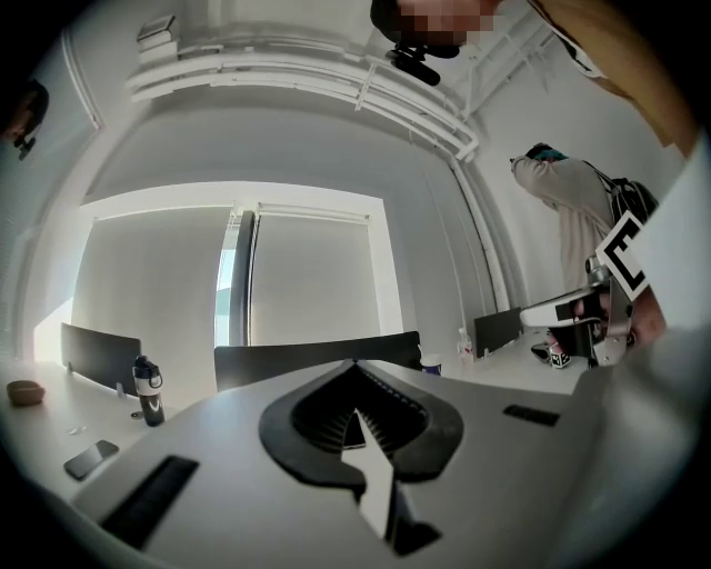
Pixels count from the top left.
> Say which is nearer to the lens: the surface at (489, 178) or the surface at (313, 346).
surface at (313, 346)
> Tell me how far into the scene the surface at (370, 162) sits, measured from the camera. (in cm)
101.9
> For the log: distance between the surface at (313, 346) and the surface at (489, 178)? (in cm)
245.8
